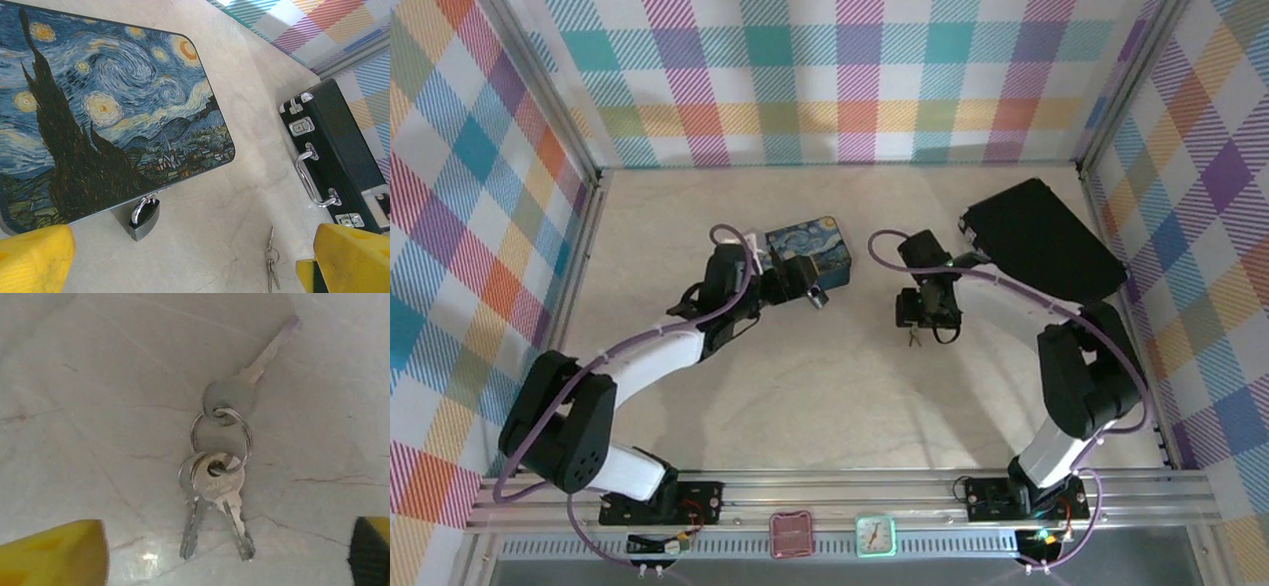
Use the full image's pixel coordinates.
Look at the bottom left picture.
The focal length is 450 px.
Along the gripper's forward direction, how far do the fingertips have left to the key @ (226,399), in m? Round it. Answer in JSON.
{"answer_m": 0.05}

